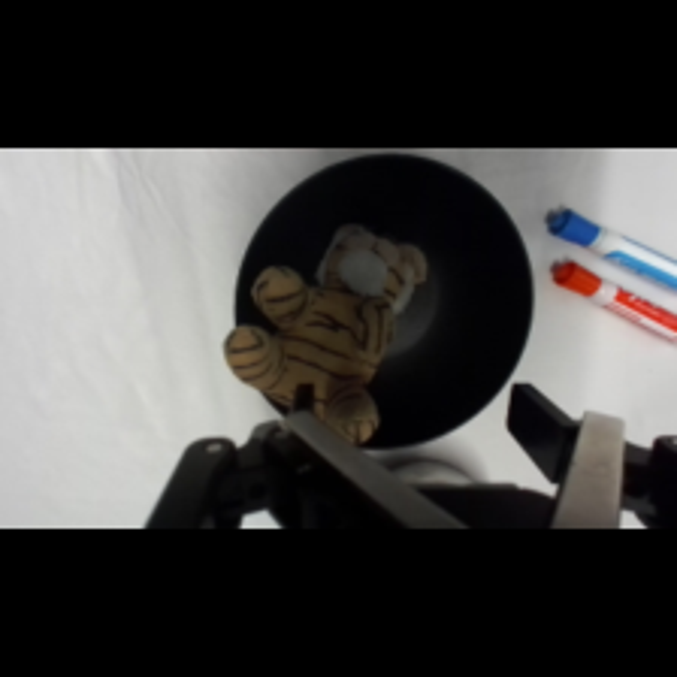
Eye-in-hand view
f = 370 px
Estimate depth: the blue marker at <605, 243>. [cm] It's 25 cm away.
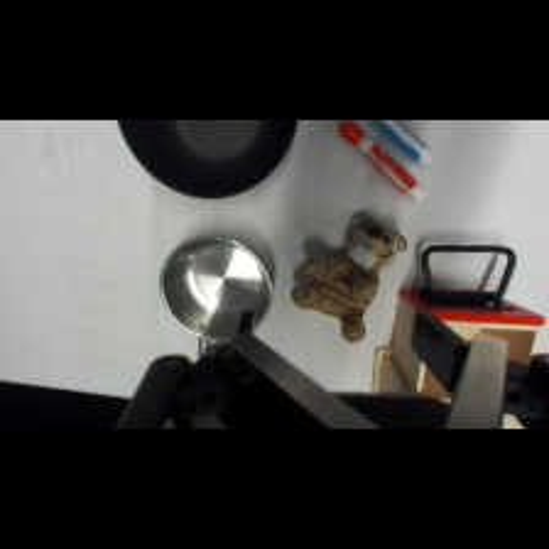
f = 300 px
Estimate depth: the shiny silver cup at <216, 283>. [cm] It's 40 cm away.
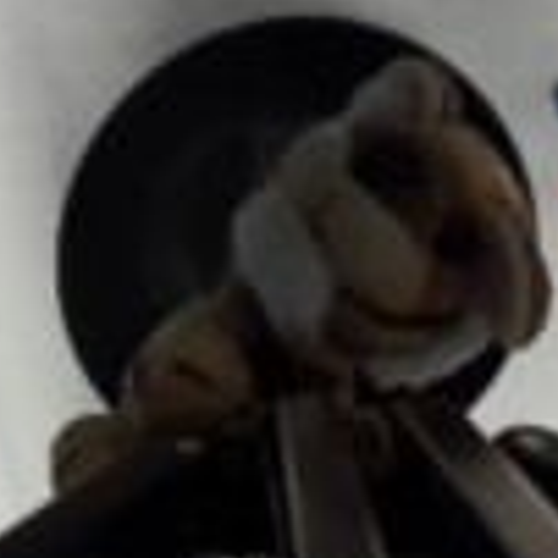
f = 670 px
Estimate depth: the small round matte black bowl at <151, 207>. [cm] It's 29 cm away.
